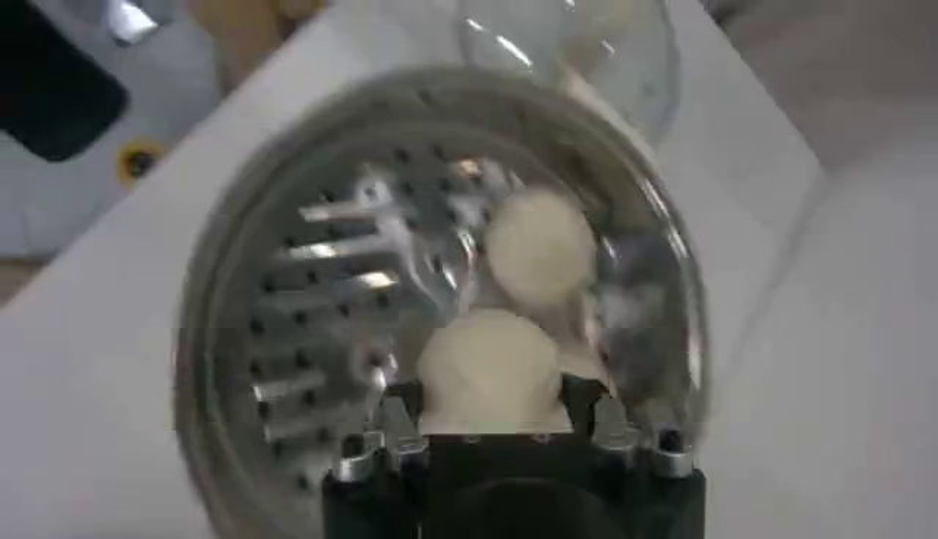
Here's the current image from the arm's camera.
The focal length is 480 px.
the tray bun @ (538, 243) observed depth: 29.6 cm.
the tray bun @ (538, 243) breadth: 6.8 cm.
